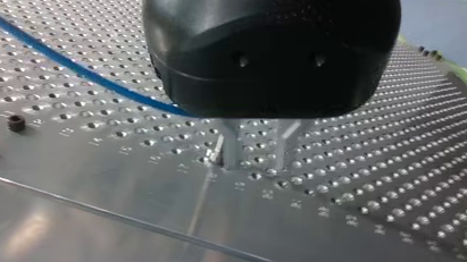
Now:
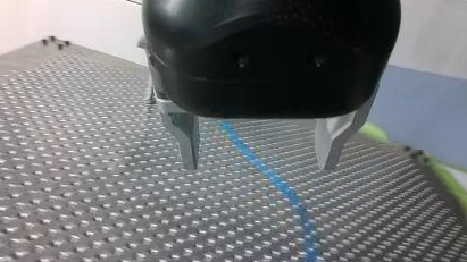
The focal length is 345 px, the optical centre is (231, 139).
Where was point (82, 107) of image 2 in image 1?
out of view
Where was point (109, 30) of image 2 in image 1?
out of view
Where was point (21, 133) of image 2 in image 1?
out of view
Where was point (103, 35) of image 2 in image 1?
out of view
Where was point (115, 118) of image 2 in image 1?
out of view
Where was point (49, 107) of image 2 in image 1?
out of view
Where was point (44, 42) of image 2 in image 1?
out of view
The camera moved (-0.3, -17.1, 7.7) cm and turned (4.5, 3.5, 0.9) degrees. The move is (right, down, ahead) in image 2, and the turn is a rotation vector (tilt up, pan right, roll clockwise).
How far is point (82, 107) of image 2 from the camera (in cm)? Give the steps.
Match in image 1: out of view, so can't triangulate
Estimated depth ≈ 50.6 cm
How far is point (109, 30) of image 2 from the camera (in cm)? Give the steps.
Match in image 1: out of view, so can't triangulate
Estimated depth ≈ 103.0 cm
